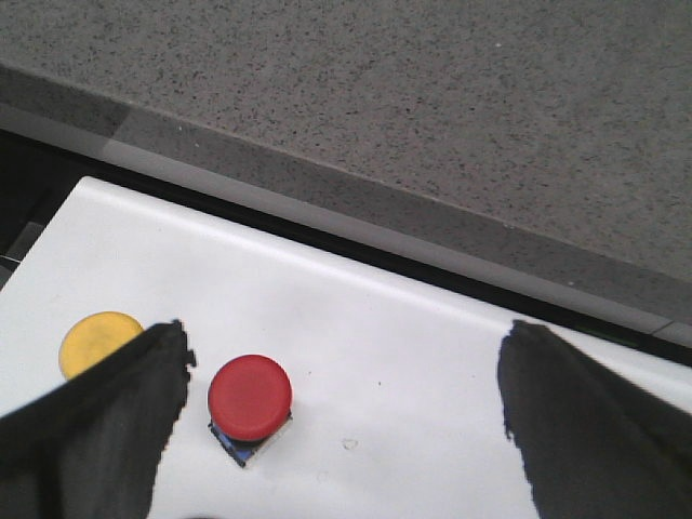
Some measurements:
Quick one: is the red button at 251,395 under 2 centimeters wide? No
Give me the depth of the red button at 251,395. Maybe 24.5 centimeters.
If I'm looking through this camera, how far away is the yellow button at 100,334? I'd say 25.1 centimeters.
